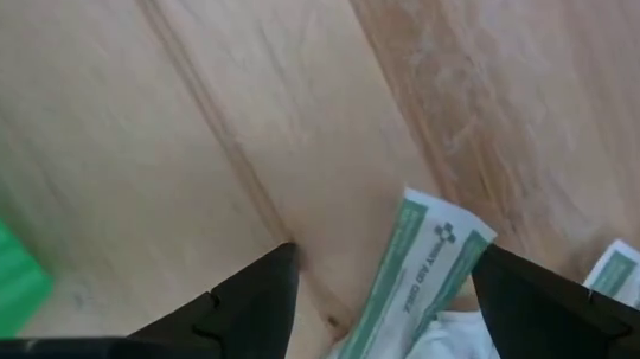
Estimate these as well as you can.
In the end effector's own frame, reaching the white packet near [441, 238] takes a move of 0.013 m right, 0.012 m up and 0.012 m back.
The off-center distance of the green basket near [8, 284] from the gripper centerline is 0.094 m left.
